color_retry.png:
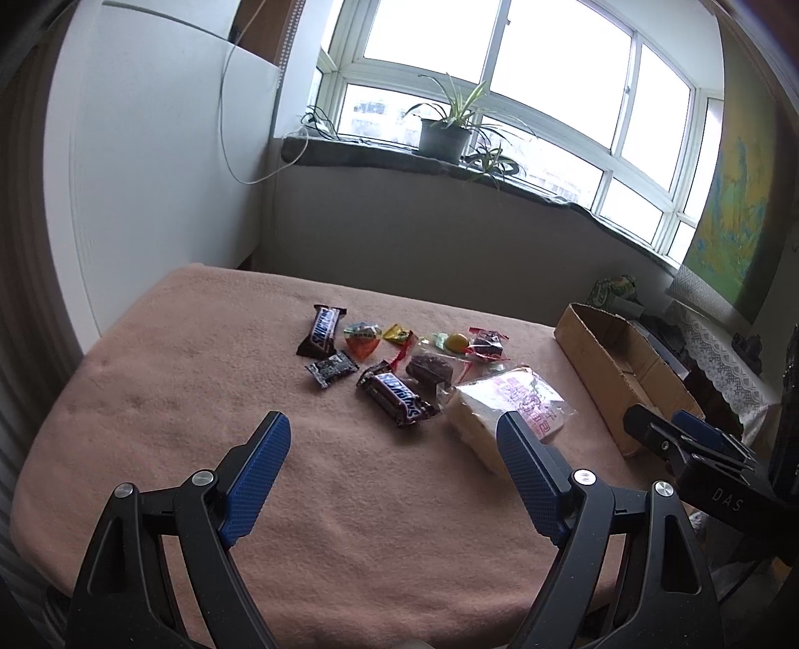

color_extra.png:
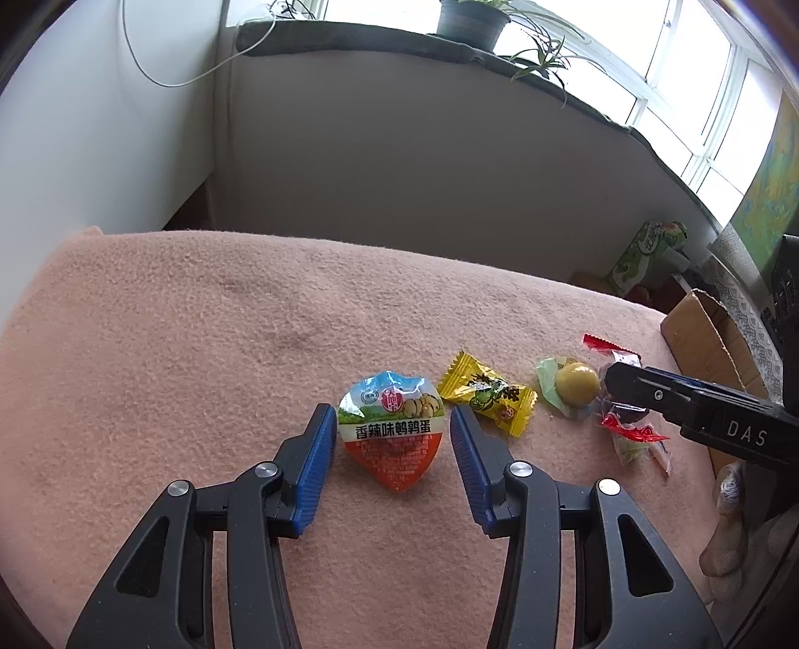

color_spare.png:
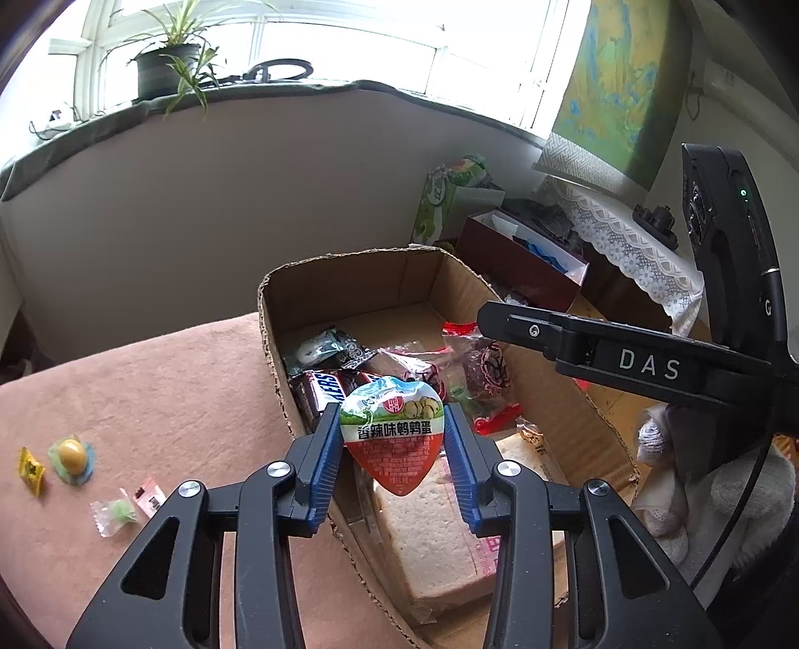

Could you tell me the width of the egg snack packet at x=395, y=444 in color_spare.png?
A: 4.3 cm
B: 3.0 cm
A
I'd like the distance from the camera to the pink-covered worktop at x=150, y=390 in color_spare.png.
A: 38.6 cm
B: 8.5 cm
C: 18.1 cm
C
